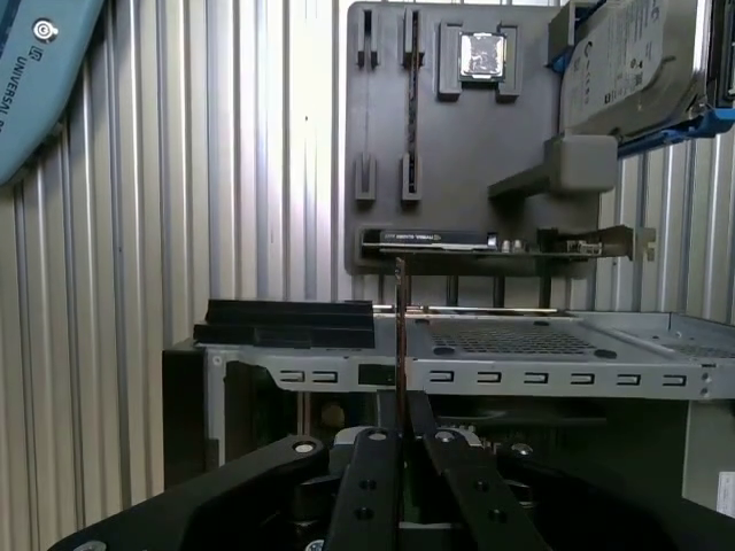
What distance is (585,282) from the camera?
381 millimetres

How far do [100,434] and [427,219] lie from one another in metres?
0.33

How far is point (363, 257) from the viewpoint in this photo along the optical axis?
0.33 meters

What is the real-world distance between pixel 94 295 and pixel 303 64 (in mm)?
257

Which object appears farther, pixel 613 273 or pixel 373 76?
pixel 613 273

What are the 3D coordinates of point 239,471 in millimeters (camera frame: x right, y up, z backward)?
(-28, -41, -97)

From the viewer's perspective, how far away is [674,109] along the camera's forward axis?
235mm

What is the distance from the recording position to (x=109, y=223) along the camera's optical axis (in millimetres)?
370

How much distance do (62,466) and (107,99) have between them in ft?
1.03

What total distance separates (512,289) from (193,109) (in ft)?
0.99

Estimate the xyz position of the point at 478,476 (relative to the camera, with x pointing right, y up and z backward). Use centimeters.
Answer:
(2.2, -3.9, -9.1)

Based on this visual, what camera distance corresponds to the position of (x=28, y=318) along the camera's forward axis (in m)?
0.38

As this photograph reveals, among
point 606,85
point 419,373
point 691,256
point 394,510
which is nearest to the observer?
point 394,510

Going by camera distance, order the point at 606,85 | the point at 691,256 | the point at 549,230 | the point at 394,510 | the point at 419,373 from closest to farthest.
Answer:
the point at 394,510 → the point at 419,373 → the point at 606,85 → the point at 549,230 → the point at 691,256

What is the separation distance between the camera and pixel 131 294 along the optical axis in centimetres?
37.6

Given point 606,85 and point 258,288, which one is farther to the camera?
point 258,288

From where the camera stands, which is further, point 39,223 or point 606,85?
point 39,223

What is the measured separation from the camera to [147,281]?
375 mm

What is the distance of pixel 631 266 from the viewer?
1.250 ft

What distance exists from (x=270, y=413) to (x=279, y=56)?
0.945 feet

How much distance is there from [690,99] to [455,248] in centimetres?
14.5

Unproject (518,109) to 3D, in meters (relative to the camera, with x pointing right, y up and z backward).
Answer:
(0.120, 0.137, -0.361)

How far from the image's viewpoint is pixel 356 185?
0.35 m
